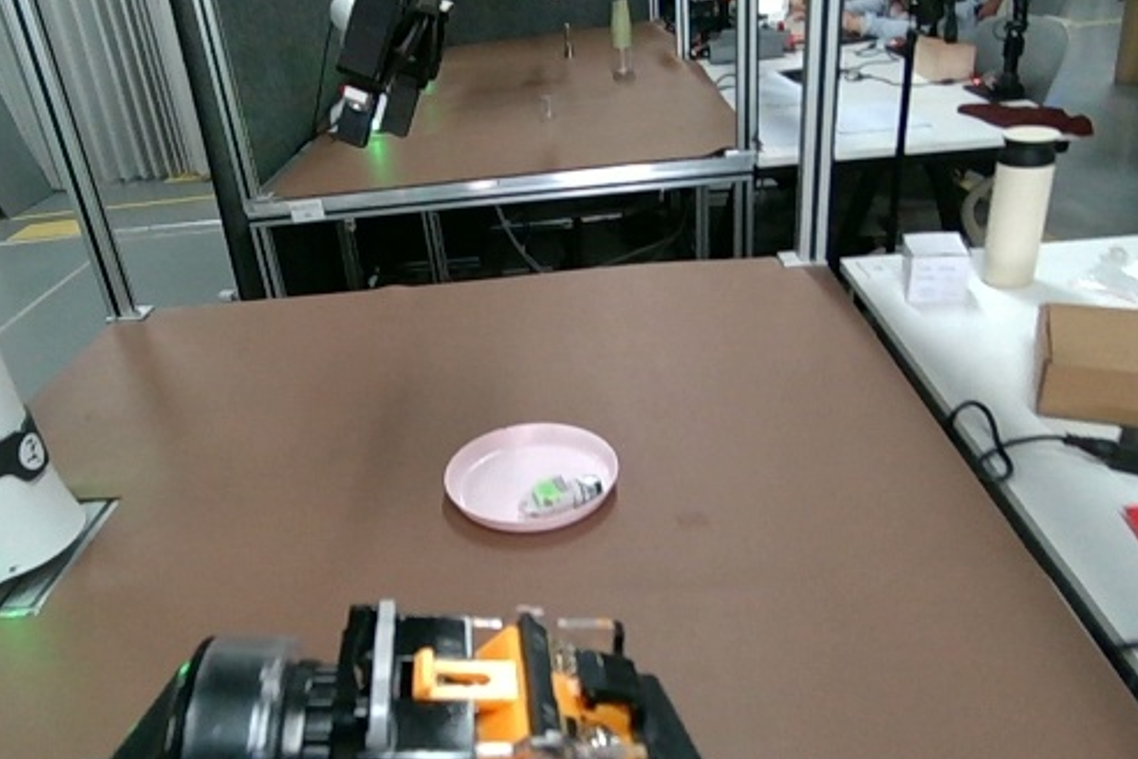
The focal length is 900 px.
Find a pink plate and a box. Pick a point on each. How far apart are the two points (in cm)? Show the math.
Pink plate: pixel (496, 468), depth ≈ 96.9 cm
Box: pixel (1113, 364), depth ≈ 90.3 cm
Difference in the image plane ≈ 63.8 cm
Depth difference = 96.9 − 90.3 = 6.6 cm
Distance = √(difference in the image plane² + depth difference²) = √(63.8² + 6.6²) = 64.1 cm
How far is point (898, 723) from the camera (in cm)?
63.7
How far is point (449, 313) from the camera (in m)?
1.374
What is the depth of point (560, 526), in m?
0.882
